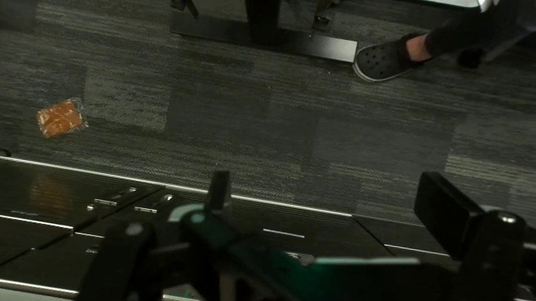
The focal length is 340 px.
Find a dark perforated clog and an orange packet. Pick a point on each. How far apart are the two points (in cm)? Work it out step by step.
Dark perforated clog: pixel (380, 60), depth ≈ 124.1 cm
Orange packet: pixel (60, 118), depth ≈ 135.2 cm
Offset across the image ≈ 123.8 cm
Depth offset = 135.2 - 124.1 = 11.1 cm
Distance = √(offset across the image² + depth offset²) = √(123.8² + 11.1²) = 124.3 cm
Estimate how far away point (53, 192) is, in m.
0.835
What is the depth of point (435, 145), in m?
1.328
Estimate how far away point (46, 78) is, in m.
1.346
